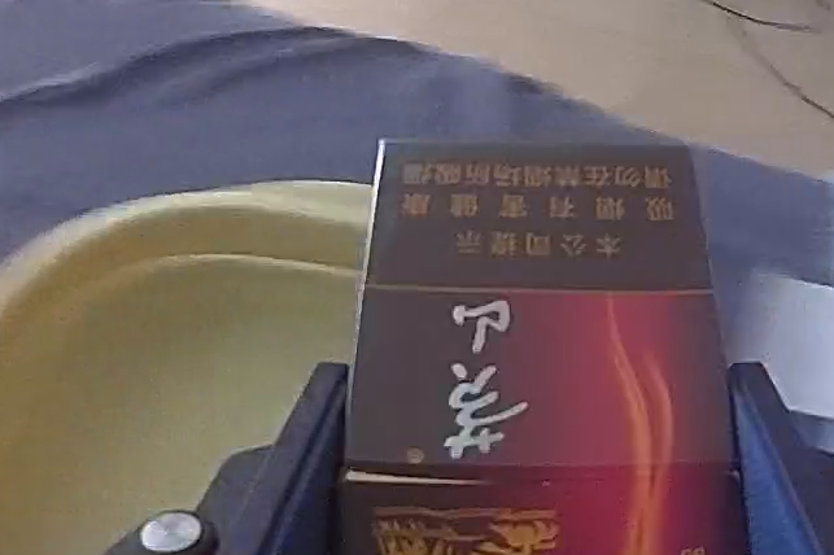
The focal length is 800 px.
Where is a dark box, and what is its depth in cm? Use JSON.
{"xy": [538, 493], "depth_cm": 9.6}
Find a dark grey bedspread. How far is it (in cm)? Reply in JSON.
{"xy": [40, 90], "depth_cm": 32.4}
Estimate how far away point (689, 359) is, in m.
0.108
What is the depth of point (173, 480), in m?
0.206
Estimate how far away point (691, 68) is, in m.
1.259
